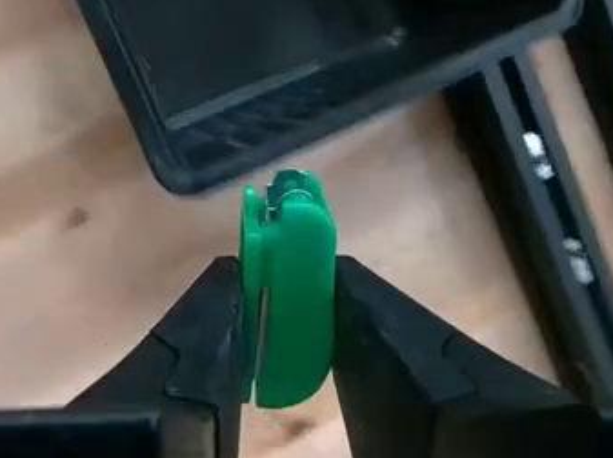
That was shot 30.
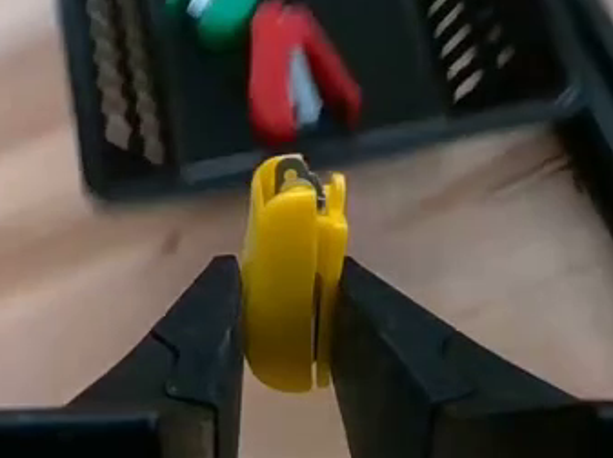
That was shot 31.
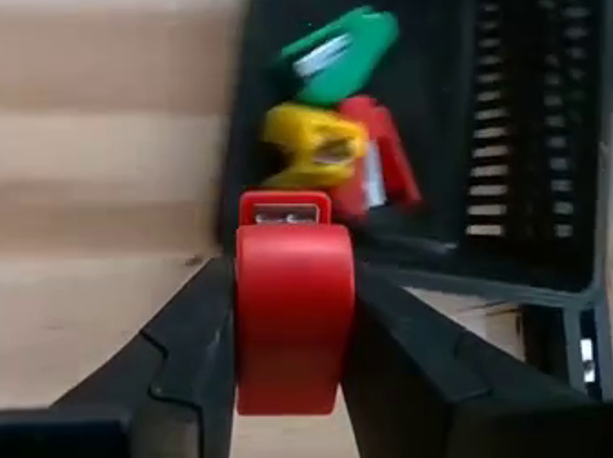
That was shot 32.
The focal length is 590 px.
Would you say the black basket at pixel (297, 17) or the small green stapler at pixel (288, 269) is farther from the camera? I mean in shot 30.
The black basket.
